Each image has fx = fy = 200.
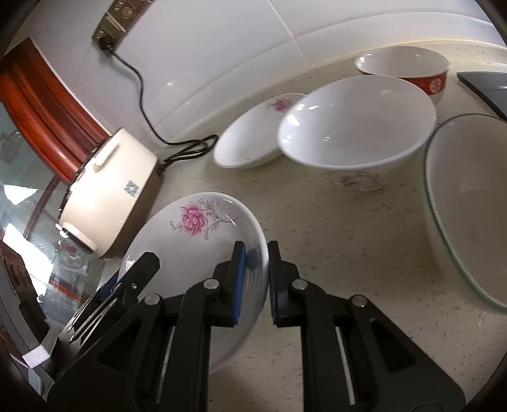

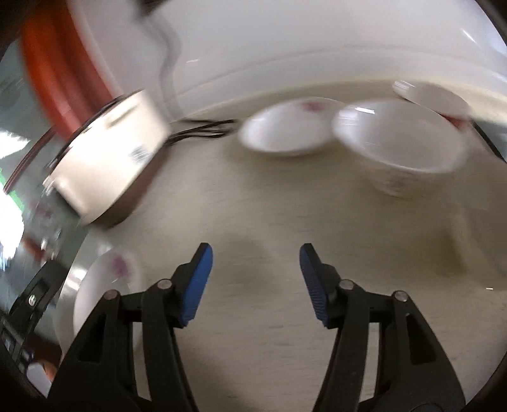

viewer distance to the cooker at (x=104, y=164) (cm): 23.1
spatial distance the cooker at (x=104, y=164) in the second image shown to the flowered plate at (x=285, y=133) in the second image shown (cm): 28.5
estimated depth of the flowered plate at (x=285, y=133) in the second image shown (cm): 27.8
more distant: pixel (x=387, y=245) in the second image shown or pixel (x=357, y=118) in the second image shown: pixel (x=357, y=118) in the second image shown
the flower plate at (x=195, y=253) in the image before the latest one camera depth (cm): 16.4
